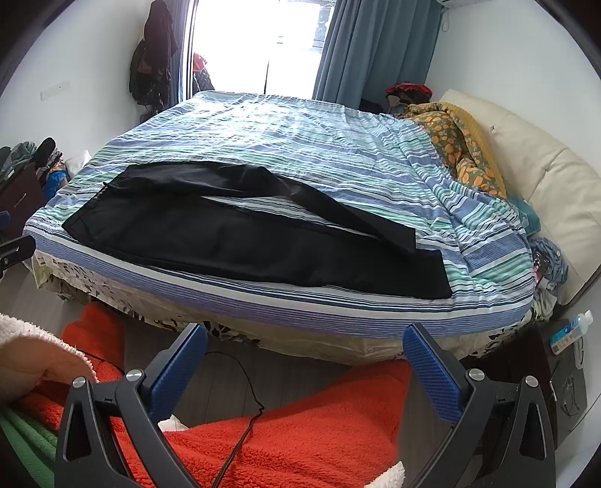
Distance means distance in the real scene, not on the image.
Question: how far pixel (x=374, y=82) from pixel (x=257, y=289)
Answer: Around 259.2 cm.

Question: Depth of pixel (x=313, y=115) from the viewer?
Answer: Around 122.9 cm.

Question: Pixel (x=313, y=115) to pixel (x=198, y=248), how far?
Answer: Around 122.3 cm.

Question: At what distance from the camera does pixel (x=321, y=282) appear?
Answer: Around 37.7 cm.

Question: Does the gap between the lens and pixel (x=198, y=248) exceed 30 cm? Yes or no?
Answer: Yes.

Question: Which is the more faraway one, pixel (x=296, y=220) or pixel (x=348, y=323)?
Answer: Pixel (x=296, y=220).

